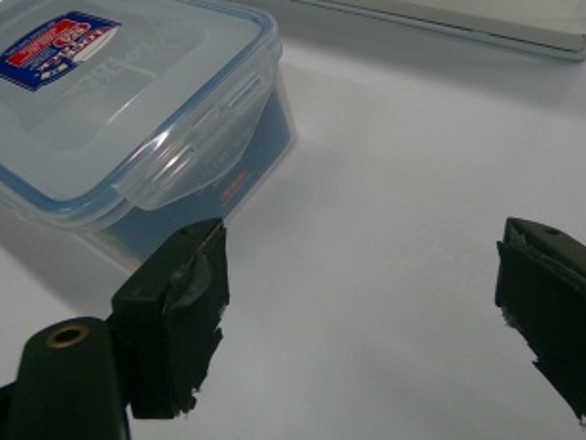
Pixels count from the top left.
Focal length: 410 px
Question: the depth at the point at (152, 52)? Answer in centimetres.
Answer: 18.1 centimetres

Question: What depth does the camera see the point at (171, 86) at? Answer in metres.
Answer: 0.166 metres

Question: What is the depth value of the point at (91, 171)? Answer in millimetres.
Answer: 149 millimetres

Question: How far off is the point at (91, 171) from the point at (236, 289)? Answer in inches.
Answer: 3.0 inches

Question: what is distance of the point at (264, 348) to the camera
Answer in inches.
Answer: 6.8 inches

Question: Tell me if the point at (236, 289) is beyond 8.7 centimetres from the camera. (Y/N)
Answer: Y

